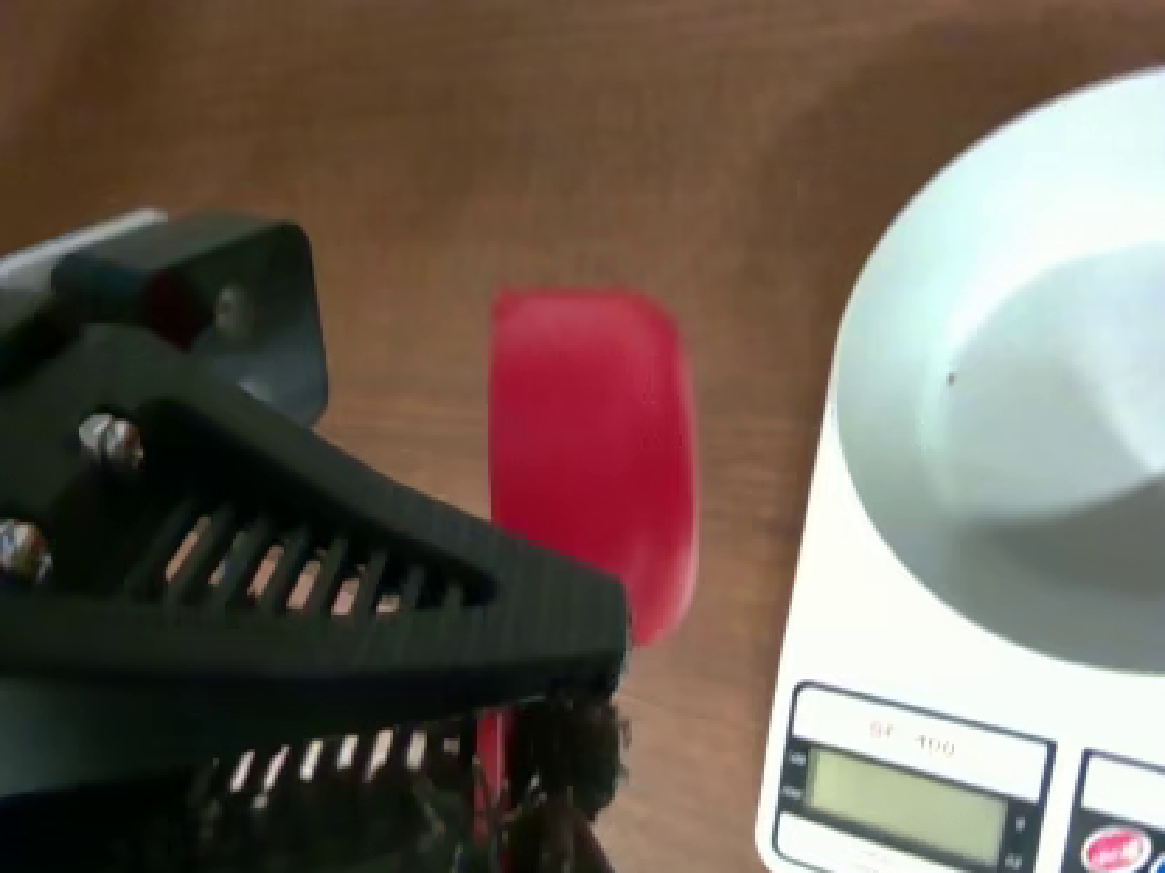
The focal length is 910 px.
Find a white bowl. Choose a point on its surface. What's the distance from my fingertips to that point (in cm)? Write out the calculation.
Where the fingertips would meet: pixel (517, 837), depth ≈ 9.5 cm
White bowl: pixel (1129, 366), depth ≈ 21.4 cm
Ahead = object depth − fingertip depth = 21.4 − 9.5 = 11.9 cm
Right of the fingertips ≈ 14.5 cm
Down from the fingertips ≈ -6.7 cm
Distance = √(ahead² + right² + down²) = √(11.9² + 14.5² + (-6.7)²) = 19.9 cm
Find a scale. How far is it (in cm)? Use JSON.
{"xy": [1099, 745], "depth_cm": 22.6}
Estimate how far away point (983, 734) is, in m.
0.24
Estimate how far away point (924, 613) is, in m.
0.25
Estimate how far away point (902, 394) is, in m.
0.23
